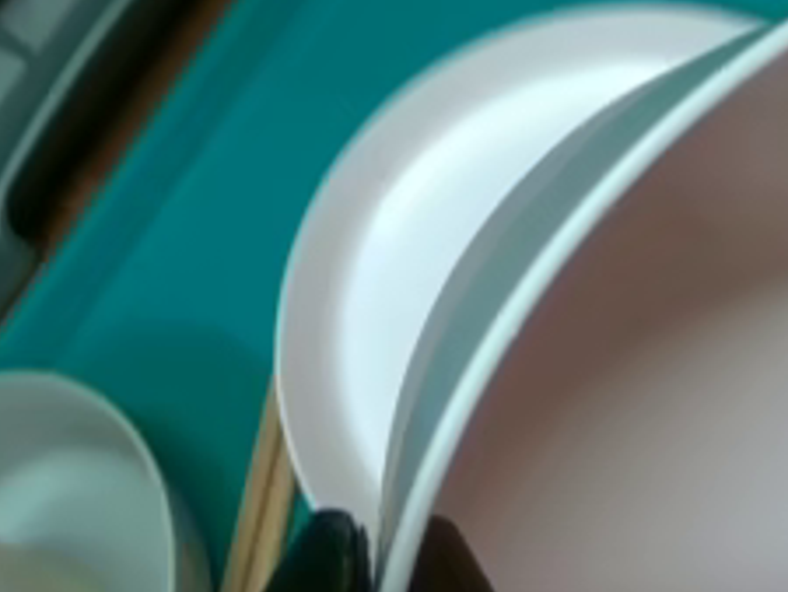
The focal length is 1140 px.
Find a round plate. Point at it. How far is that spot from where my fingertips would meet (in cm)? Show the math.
Where the fingertips would meet: pixel (373, 578), depth ~ 9.5 cm
Round plate: pixel (506, 96), depth ~ 34.6 cm
Forward = object depth - fingertip depth = 34.6 - 9.5 = 25.1 cm
Right of the fingertips ~ 4.0 cm
Down from the fingertips ~ -5.4 cm
Straight-line distance = sqrt(forward**2 + right**2 + down**2) = sqrt(25.1**2 + 4.0**2 + (-5.4)**2) = 26.0 cm
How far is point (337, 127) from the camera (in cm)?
37.9
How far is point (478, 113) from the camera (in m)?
0.35
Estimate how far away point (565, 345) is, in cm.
11.7
